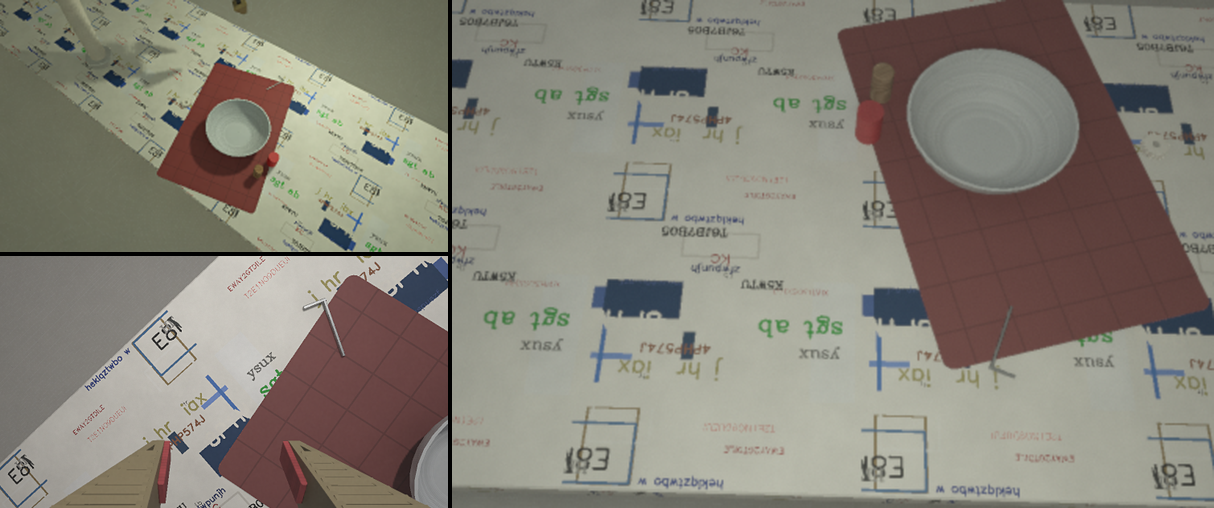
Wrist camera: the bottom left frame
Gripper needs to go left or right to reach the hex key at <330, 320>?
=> right
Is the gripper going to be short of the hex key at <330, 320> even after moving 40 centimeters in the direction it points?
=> Nope
